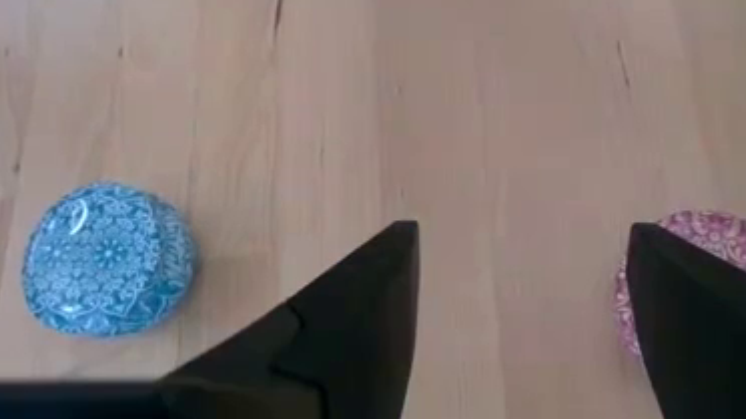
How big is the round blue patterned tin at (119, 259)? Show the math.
Physical span ≈ 6.5 cm
Edge pixels: (25, 259), (195, 259)
Apparent span = 195 − 25 = 170 px
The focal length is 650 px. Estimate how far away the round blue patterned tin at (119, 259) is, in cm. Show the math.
Depth = focal length × physical span / apparent span = 650 × 6.5 / 170 = 24.9 cm
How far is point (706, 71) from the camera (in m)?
0.281
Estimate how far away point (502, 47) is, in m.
0.301
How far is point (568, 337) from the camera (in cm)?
25.6
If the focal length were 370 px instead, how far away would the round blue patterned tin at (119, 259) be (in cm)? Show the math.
Depth = focal length × physical span / apparent span = 370 × 6.5 / 170 = 14.1 cm
